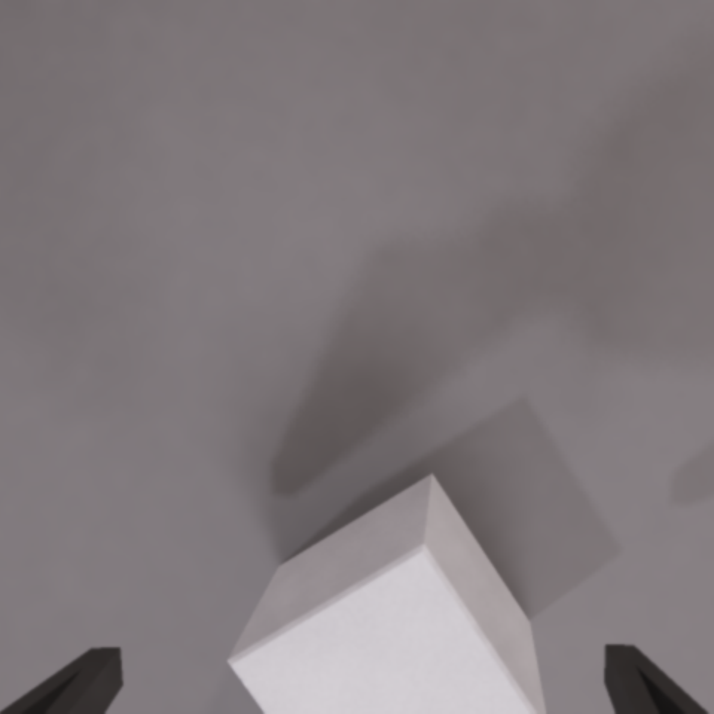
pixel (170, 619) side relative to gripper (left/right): Left.
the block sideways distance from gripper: Right by 0.4 centimetres.
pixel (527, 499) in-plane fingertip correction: Right by 2.7 centimetres, up by 1.2 centimetres.
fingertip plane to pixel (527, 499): 3.4 centimetres.
